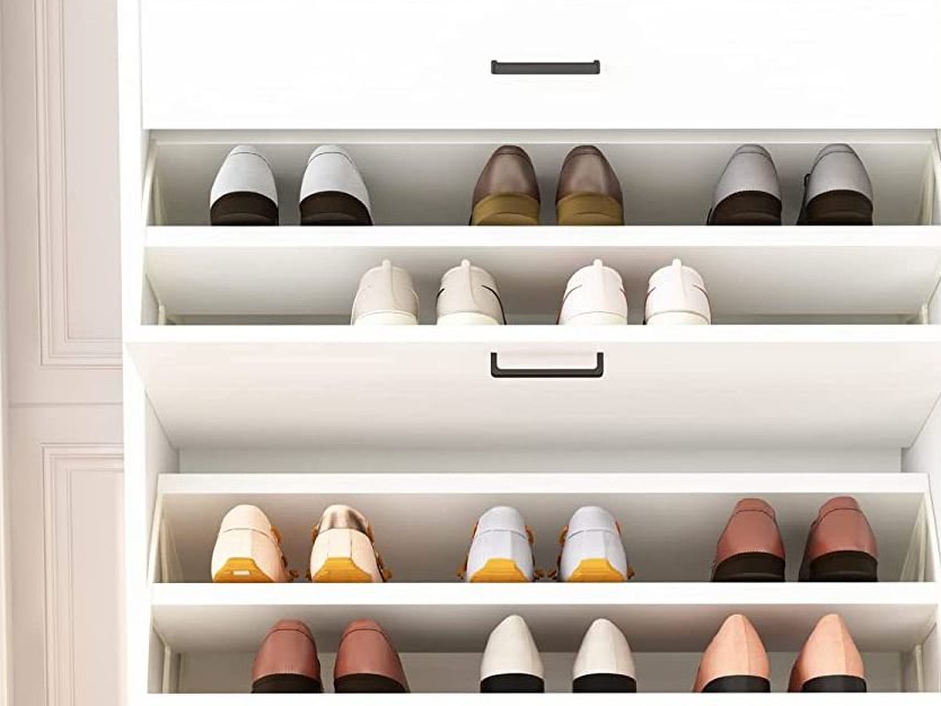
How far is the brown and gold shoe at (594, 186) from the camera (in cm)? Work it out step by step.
Edges: (588, 145), (588, 226)
Real size across the line of sight ≈ 9.2 cm
Size in pixels = 226 - 145 = 81 px
Focal length ≈ 2030 px
Distance from the camera = focal length * real size / size in pixels = 2030 * 9.2 / 81 = 230.6 cm
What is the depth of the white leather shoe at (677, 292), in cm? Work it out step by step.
Edges: (676, 258), (676, 325)
Real size across the line of sight ≈ 7.6 cm
Size in pixels = 325 - 258 = 67 px
Distance from the camera = focal length * real size / size in pixels = 2030 * 7.6 / 67 = 230.3 cm
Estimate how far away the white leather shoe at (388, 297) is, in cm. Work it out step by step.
Edges: (351, 305), (418, 305)
Real size across the line of sight ≈ 7.5 cm
Size in pixels = 418 - 351 = 67 px
Distance from the camera = focal length * real size / size in pixels = 2030 * 7.5 / 67 = 227.2 cm
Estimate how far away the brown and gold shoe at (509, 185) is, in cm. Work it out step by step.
Edges: (505, 145), (505, 226)
Real size across the line of sight ≈ 9.2 cm
Size in pixels = 226 - 145 = 81 px
Distance from the camera = focal length * real size / size in pixels = 2030 * 9.2 / 81 = 230.6 cm
